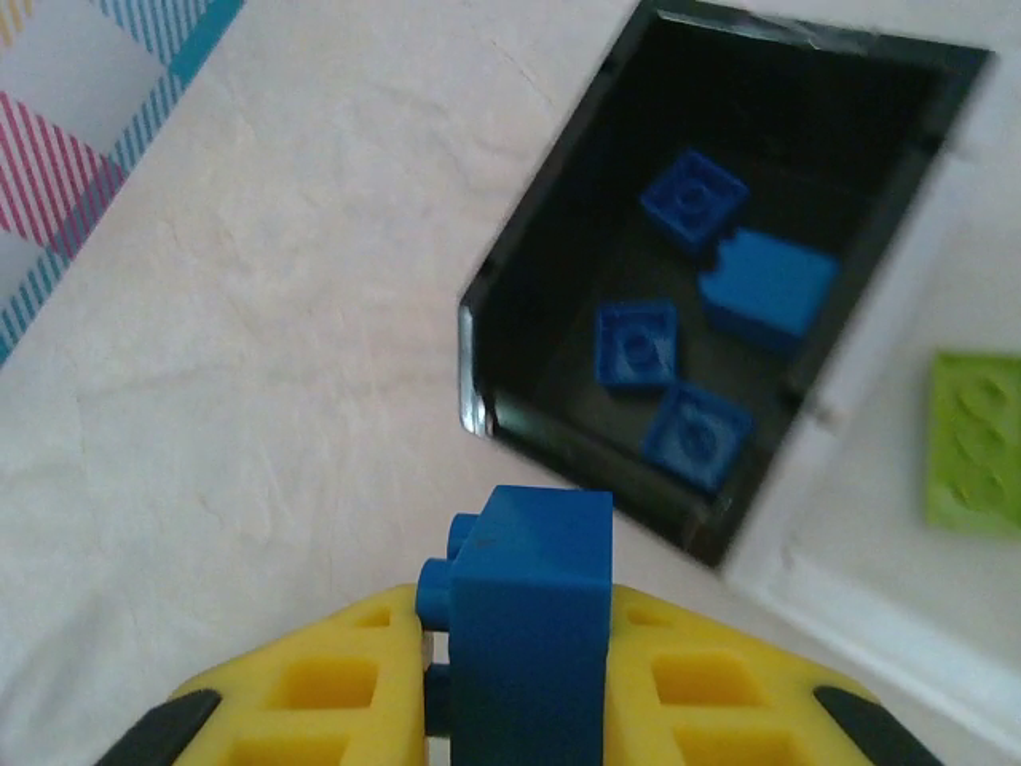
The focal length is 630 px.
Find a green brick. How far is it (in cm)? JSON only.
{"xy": [973, 493], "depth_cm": 21.4}
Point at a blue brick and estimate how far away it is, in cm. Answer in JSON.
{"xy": [696, 198], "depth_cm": 27.0}
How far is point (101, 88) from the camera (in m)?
0.47
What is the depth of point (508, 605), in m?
0.07
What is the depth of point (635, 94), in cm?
25.8
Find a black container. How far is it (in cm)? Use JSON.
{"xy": [827, 118], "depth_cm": 23.6}
